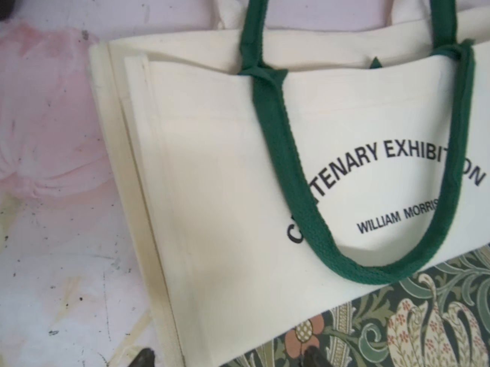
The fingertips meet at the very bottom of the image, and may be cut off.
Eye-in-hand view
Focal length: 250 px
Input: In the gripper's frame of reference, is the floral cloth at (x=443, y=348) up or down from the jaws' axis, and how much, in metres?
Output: 0.080 metres down.
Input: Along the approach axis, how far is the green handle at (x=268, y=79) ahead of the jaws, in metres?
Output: Roughly 0.107 metres.
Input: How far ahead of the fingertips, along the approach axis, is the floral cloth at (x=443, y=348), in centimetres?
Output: Roughly 6.7 centimetres.
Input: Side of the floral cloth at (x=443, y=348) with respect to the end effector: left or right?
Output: Right.
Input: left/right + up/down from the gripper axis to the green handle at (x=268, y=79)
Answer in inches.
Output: 0.9 inches to the right, then 3.5 inches up.
